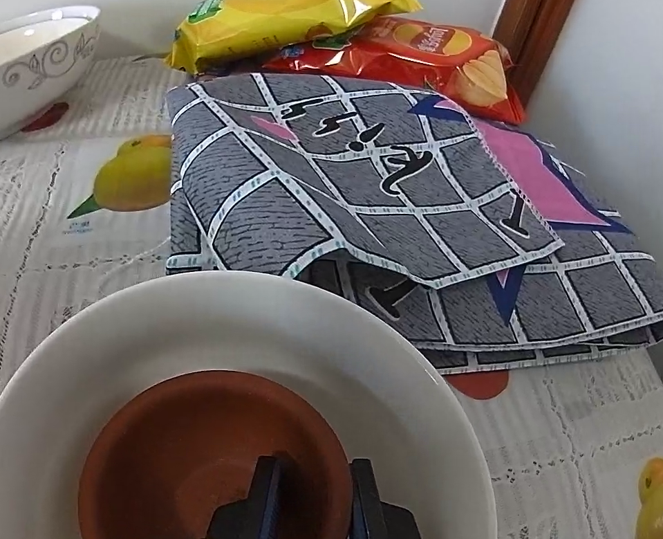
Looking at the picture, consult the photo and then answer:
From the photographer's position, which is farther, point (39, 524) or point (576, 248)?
point (576, 248)

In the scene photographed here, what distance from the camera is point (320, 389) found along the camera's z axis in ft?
0.371

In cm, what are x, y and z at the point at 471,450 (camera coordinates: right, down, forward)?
(3.4, 4.2, 9.1)

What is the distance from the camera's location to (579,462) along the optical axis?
0.156 m

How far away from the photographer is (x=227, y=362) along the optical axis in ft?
0.370

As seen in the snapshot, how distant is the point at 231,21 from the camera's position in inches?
10.84

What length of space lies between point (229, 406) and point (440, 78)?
0.276m

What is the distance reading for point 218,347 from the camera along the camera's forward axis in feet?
0.365

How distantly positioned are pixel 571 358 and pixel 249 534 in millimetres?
179

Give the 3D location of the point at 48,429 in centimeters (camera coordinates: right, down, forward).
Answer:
(-6.9, 3.5, 8.1)

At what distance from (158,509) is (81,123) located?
0.279 metres

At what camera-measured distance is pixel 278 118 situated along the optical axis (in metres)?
0.216

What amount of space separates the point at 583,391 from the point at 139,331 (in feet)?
0.659

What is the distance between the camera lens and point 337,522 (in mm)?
86

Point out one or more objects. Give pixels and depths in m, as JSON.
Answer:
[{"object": "white bowl", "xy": [239, 342], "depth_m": 0.112}, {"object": "red chip bag", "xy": [433, 58], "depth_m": 0.288}, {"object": "folded grey checked cloth", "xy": [377, 183], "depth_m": 0.205}]

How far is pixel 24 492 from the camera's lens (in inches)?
2.73

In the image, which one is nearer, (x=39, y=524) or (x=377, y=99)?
(x=39, y=524)

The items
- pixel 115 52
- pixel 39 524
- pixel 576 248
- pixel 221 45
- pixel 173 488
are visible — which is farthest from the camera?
pixel 115 52
